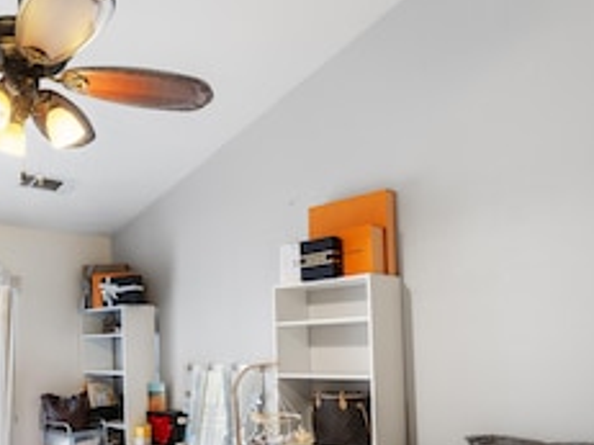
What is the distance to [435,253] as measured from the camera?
2.89 metres

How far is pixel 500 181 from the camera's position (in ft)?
9.11

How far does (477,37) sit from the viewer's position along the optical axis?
295 centimetres

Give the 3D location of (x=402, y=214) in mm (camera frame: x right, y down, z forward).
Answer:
(482, 13, 3026)

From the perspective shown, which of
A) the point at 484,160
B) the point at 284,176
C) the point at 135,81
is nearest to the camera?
the point at 135,81

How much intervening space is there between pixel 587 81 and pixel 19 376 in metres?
3.75

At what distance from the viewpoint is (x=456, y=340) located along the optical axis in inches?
109

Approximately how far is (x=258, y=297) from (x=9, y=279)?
1.83 metres

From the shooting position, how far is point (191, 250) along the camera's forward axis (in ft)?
12.9

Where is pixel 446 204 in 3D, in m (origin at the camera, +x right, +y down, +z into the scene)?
(0.66, -0.03, 2.90)

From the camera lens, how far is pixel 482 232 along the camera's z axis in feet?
9.13

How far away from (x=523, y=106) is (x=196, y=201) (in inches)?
81.2

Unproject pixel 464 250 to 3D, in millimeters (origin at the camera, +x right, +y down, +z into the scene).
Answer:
(732, 181, 2814)

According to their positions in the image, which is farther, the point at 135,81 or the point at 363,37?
the point at 363,37

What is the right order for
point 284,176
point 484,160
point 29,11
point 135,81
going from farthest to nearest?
1. point 284,176
2. point 484,160
3. point 135,81
4. point 29,11

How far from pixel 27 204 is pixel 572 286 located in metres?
3.23

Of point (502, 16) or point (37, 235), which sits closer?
point (502, 16)

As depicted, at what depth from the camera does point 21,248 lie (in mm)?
3955

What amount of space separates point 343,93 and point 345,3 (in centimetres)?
45

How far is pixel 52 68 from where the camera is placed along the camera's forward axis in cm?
166

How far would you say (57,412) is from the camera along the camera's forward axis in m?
3.63

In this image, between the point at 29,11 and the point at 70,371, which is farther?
the point at 70,371

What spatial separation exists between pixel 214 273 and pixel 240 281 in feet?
0.82
